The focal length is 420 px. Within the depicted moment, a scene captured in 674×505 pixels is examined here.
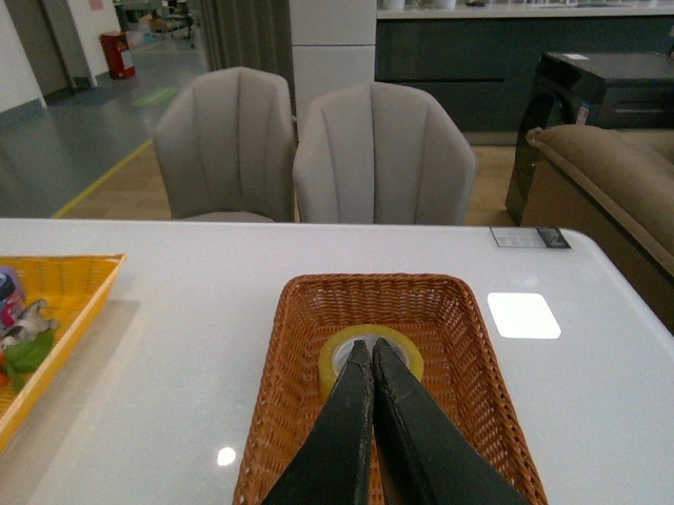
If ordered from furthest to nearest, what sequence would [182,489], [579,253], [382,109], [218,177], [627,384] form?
[218,177]
[382,109]
[579,253]
[627,384]
[182,489]

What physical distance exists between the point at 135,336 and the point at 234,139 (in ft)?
3.116

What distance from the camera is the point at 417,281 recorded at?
557 millimetres

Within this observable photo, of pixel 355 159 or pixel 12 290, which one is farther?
pixel 355 159

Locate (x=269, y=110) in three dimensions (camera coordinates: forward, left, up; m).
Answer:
(1.280, 0.208, 0.448)

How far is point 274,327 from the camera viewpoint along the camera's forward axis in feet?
1.585

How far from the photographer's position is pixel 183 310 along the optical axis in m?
0.618

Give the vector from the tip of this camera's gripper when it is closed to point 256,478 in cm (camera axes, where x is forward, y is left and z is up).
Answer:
(24.4, 7.5, -16.0)

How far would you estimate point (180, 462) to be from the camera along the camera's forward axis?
42.9cm

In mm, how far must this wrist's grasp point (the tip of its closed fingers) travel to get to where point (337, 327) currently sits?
469

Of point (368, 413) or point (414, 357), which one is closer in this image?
point (368, 413)

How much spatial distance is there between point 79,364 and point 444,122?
866 millimetres

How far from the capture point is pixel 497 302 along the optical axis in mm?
627

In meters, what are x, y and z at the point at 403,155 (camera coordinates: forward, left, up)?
(1.034, -0.165, 0.252)

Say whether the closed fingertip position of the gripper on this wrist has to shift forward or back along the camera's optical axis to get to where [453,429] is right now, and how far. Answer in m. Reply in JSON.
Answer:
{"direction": "back", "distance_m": 0.030}

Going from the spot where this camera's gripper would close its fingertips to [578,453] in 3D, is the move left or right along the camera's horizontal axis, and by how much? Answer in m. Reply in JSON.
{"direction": "right", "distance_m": 0.244}

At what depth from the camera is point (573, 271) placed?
27.78 inches

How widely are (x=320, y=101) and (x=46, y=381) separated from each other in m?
0.803

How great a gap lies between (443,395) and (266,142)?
1.050 meters

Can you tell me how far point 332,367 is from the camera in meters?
0.436

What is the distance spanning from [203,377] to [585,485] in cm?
43.0

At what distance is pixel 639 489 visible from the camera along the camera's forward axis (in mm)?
409

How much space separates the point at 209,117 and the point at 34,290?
34.41 inches

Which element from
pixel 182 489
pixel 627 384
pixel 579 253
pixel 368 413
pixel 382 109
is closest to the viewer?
pixel 368 413

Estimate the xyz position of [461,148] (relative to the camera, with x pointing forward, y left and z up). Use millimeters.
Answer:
(962, -287, 250)

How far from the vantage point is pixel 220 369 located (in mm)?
526

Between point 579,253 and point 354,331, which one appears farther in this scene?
point 579,253
